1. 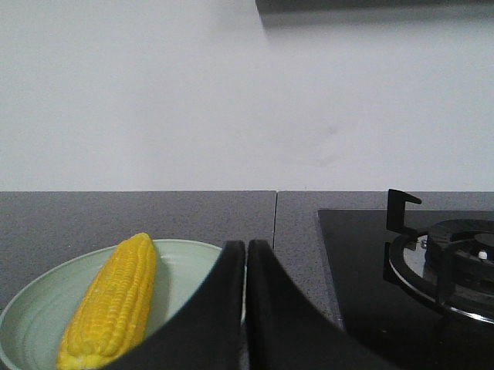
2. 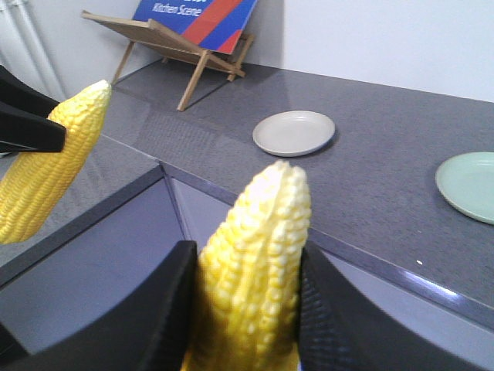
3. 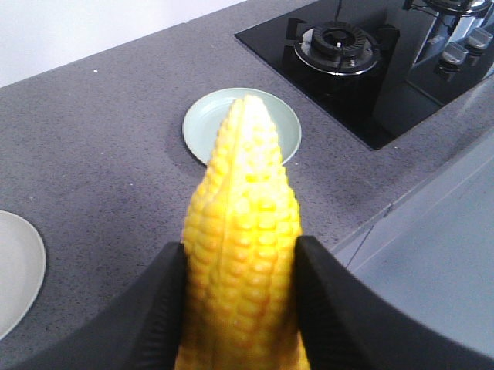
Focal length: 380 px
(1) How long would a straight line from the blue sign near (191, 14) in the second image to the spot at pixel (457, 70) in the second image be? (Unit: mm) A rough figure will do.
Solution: ~806 mm
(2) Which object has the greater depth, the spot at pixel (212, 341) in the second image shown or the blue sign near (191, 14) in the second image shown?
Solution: the blue sign near (191, 14) in the second image shown
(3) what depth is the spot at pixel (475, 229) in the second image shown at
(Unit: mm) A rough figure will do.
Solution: ~635 mm
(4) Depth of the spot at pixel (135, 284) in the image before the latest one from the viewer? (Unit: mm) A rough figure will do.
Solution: ~1130 mm
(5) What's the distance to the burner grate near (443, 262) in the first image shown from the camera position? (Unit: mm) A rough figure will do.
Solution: ~353 mm
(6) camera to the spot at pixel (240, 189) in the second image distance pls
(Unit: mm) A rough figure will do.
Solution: ~811 mm
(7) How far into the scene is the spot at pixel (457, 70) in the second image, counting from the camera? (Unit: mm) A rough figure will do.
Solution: ~972 mm
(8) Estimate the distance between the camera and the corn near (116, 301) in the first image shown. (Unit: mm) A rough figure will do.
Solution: ~290 mm
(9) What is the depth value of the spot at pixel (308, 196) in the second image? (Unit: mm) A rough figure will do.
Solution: ~118 mm
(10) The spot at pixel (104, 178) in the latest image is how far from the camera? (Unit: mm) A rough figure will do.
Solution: ~587 mm
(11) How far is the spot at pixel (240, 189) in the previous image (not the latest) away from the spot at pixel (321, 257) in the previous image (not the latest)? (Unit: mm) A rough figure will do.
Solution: ~706 mm
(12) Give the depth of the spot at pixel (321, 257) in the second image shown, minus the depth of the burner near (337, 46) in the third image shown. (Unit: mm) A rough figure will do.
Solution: -672 mm
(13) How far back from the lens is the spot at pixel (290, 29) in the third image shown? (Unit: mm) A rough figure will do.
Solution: ~823 mm
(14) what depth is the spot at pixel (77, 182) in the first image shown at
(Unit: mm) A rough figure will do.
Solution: ~688 mm
